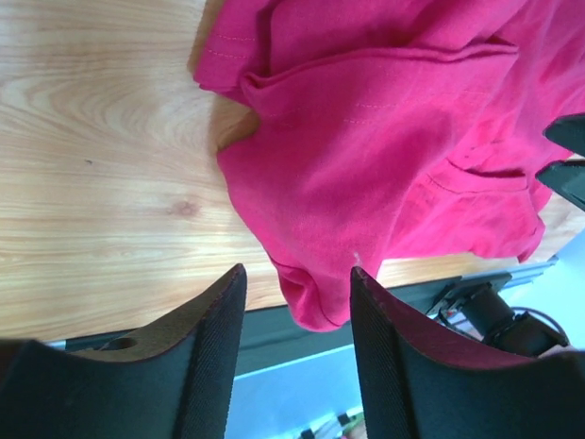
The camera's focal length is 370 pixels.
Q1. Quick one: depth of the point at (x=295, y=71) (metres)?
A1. 0.146 m

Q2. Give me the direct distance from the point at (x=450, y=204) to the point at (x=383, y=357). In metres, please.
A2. 0.273 m

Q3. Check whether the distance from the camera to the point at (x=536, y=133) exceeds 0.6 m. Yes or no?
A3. no

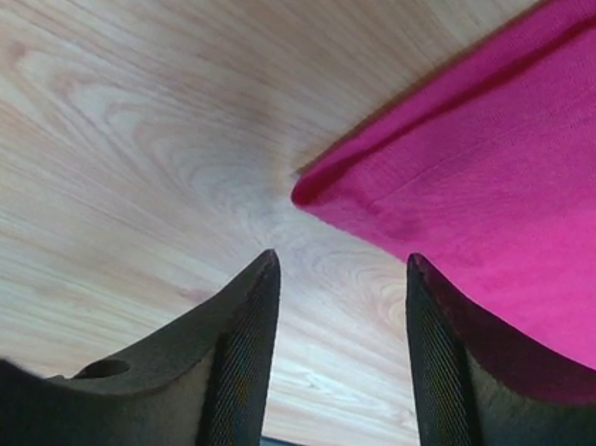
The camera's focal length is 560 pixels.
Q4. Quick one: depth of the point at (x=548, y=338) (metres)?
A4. 0.227 m

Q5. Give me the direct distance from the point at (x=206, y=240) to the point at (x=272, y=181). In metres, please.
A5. 0.034 m

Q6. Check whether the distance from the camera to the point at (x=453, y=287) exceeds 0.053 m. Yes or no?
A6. yes

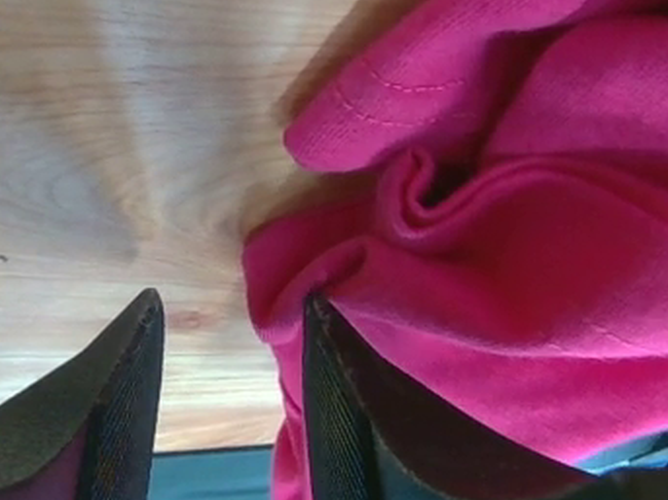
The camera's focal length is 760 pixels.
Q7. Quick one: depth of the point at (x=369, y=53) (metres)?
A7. 0.106 m

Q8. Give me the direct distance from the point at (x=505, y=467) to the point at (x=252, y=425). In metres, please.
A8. 0.220 m

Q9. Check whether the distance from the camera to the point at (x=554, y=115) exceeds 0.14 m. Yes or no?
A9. no

